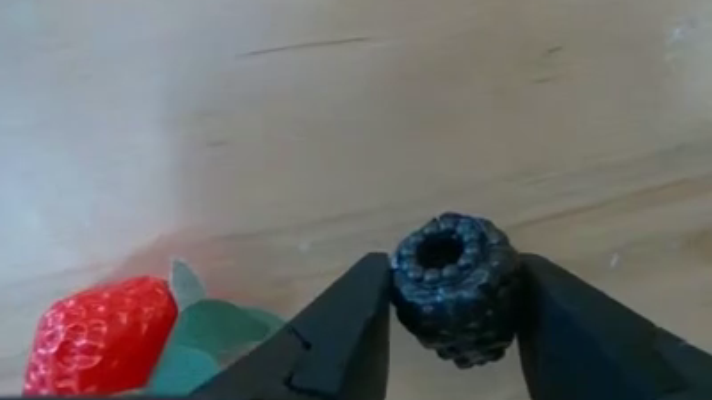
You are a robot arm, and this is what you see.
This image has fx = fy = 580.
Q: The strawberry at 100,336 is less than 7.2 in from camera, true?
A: Yep.
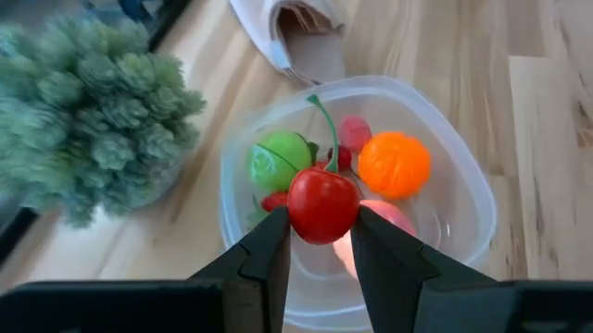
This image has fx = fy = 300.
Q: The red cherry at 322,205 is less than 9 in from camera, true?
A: Yep.
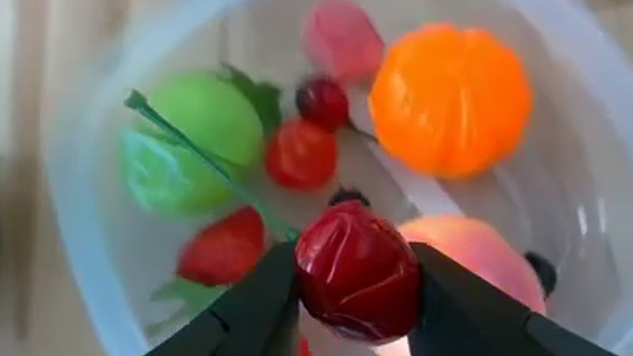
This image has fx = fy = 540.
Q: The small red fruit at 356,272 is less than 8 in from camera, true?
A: Yep.
